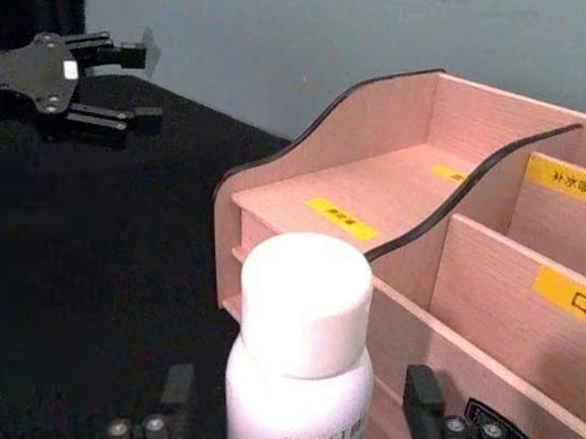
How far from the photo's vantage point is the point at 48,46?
0.349 meters

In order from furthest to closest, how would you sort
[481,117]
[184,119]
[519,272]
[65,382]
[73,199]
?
[184,119] > [73,199] > [481,117] > [65,382] > [519,272]

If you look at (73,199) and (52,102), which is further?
(73,199)

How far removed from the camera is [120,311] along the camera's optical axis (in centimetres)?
33.7

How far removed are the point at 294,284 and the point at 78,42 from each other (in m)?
0.321

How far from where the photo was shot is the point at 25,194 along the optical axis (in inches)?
18.38

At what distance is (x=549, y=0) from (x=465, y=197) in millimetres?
214

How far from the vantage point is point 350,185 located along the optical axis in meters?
0.327

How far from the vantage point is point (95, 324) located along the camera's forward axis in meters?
0.324

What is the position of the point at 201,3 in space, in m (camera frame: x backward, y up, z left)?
(-0.666, 0.281, 0.119)

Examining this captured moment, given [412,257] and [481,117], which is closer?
[412,257]

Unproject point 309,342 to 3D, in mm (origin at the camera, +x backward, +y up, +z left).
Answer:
(-129, -30, -4)

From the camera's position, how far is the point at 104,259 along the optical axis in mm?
388

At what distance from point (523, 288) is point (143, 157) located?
43.1cm

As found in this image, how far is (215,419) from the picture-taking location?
26.9 cm

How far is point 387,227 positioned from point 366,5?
0.292 metres

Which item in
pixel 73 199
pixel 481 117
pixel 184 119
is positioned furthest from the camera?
pixel 184 119

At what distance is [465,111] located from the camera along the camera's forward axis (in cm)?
36.4

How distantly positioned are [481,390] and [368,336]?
58 mm

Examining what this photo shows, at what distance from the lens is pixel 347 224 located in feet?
0.927

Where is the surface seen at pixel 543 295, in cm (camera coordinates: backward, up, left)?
(-22.4, -3.3, -10.6)

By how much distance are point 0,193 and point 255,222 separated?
0.297m

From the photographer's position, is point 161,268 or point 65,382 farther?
point 161,268
